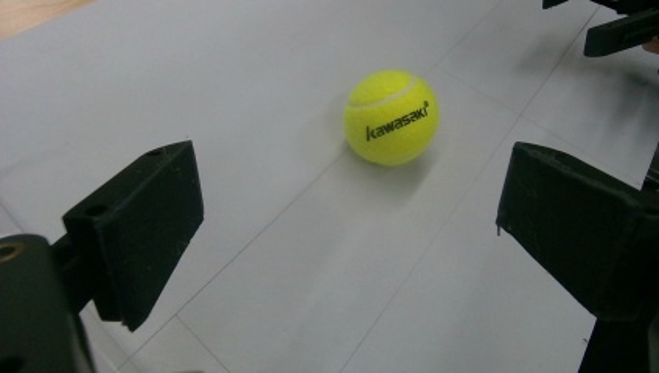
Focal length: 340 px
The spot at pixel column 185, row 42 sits 31.1 centimeters from the camera.
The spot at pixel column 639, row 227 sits 5.9 centimeters from the camera.
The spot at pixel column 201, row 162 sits 24.5 centimeters from the camera.
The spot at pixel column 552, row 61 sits 35.6 centimeters from the camera.
